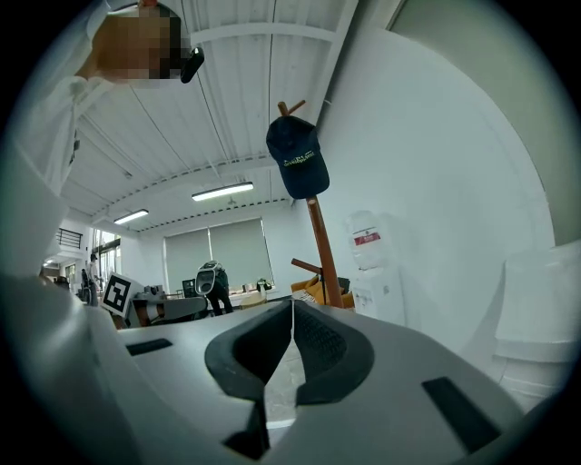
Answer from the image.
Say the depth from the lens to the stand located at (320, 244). About 35 cm.
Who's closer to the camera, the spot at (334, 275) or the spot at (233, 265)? The nearer one is the spot at (334, 275).
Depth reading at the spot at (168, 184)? 195 cm.
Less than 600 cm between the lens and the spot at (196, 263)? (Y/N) Y
